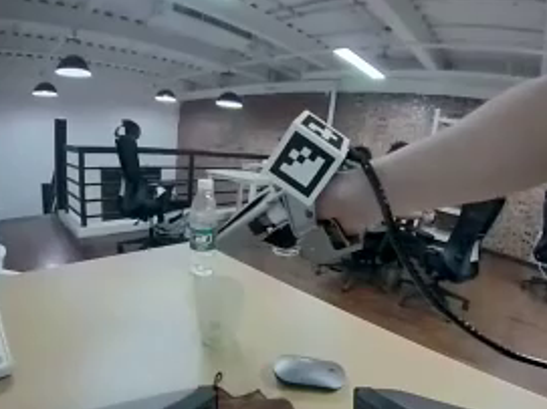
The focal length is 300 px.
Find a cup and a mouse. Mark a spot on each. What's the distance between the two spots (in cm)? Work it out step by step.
Cup: at (219, 313), depth ≈ 47.5 cm
Mouse: at (307, 373), depth ≈ 41.7 cm
Gap in the image plane ≈ 15.7 cm
Depth gap = 47.5 - 41.7 = 5.8 cm
Distance = √(gap in the image plane² + depth gap²) = √(15.7² + 5.8²) = 16.7 cm
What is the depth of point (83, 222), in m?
2.99
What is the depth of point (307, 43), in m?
4.12
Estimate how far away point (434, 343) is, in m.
1.89
